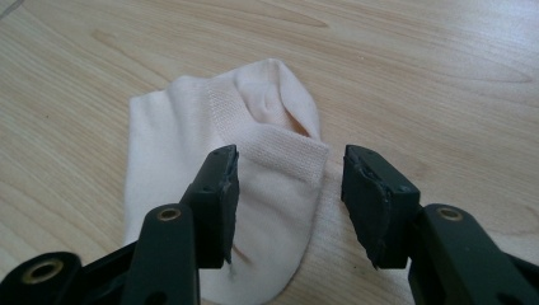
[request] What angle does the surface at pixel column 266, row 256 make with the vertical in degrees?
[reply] approximately 80°
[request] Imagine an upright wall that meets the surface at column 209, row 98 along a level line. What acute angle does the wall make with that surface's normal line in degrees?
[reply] approximately 29°
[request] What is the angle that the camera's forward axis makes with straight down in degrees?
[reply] approximately 25°
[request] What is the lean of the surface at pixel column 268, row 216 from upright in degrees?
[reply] approximately 58°
